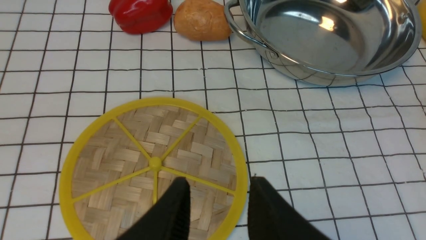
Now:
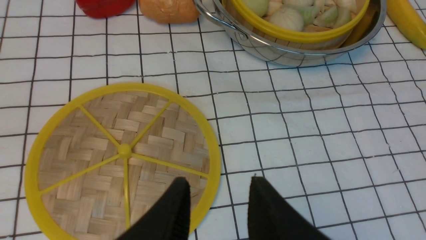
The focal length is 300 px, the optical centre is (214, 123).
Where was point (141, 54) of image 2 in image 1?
[173, 69]
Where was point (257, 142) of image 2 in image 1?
[284, 161]
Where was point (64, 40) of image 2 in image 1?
[101, 54]
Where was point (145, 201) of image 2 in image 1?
hidden
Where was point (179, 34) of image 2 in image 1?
[210, 51]
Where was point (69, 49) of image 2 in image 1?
[106, 63]
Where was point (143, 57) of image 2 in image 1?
[175, 72]
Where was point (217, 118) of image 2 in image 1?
[245, 135]
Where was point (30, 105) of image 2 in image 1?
[67, 115]
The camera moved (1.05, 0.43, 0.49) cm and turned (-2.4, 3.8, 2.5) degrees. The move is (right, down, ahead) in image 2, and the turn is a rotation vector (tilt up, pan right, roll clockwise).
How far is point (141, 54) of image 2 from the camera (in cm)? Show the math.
Match in image 1: (173, 69)
Lens distortion: small
Without the rotation = (173, 69) rotated by (2.4, -3.8, -2.5) degrees = (149, 58)
Shift in x = 149 - 141 = 8 px, too small to triangulate
Depth ~ 42.8 cm
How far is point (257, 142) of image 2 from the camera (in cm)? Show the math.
Match in image 1: (284, 161)
Lens distortion: small
Without the rotation = (284, 161) rotated by (2.4, -3.8, -2.5) degrees = (264, 145)
Shift in x = 264 - 257 = 7 px, too small to triangulate
Depth ~ 38.6 cm
